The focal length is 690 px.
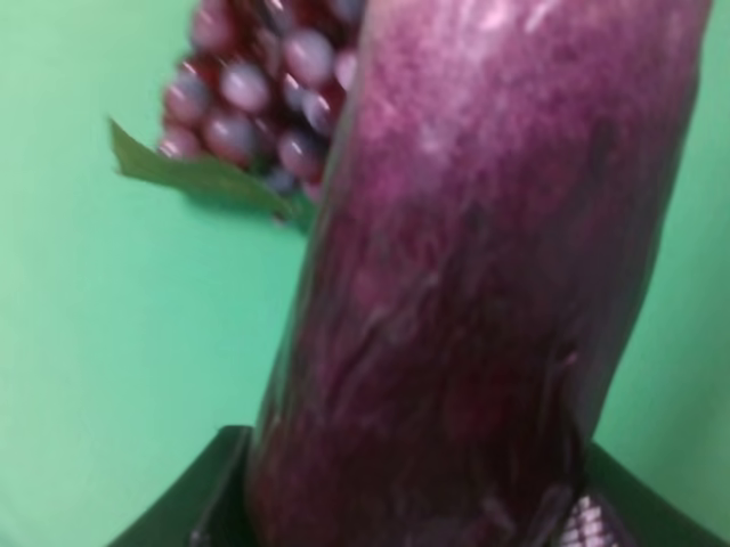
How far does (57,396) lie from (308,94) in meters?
0.210

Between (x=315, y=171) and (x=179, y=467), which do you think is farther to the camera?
(x=179, y=467)

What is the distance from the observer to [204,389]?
34.1 cm

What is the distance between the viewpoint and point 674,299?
0.292 meters

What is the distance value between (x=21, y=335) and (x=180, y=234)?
103 mm

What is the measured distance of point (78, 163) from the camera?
333 millimetres

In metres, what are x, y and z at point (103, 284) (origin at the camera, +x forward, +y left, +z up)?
(0.342, 0.129, -0.005)

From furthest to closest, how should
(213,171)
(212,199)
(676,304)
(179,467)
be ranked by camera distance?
(179,467) → (212,199) → (676,304) → (213,171)

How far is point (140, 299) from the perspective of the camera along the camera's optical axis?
1.114 ft

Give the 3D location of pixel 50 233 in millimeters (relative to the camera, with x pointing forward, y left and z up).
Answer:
(342, 154, 20)

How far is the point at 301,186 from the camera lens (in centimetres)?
28.8

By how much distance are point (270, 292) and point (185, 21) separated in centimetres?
12.7

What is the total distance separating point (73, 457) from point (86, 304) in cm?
8.2

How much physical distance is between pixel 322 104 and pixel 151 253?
0.408 feet

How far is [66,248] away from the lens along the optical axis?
0.342m

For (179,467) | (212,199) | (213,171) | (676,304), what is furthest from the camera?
(179,467)

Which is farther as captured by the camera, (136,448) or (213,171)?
(136,448)

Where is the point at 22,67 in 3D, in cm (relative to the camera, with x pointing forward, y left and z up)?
(32.9, 16.2, 9.7)

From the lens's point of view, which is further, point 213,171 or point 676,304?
point 676,304

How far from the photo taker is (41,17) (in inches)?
12.73

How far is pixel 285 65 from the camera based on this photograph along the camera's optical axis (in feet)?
0.861

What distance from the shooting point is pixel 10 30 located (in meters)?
0.327

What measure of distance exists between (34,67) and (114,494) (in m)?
0.214
